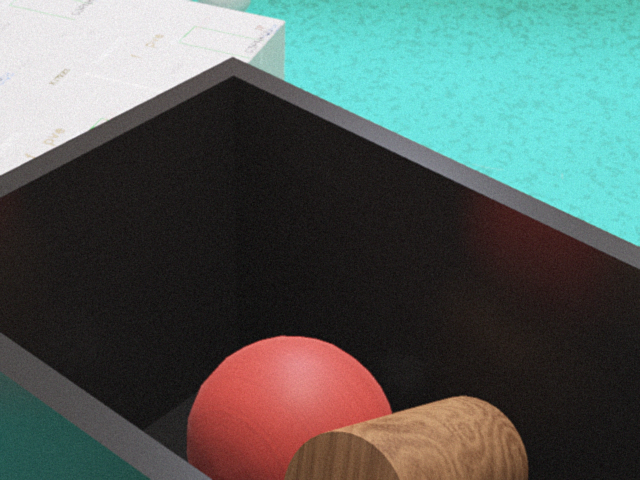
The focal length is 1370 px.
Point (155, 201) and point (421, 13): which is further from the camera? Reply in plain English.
Between point (421, 13) and point (155, 201), the one that lies farther from the camera is point (421, 13).
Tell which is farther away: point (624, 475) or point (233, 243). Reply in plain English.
Depth comparison of point (624, 475) and point (233, 243): the farther is point (233, 243).
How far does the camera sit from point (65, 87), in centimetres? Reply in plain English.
The camera is separated from point (65, 87) by 80 cm.
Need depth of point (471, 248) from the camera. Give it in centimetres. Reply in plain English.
The camera is separated from point (471, 248) by 55 cm.
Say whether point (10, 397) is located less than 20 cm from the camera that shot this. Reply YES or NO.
NO
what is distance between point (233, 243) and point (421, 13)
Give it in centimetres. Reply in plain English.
The Euclidean distance from point (233, 243) to point (421, 13) measures 42 cm.
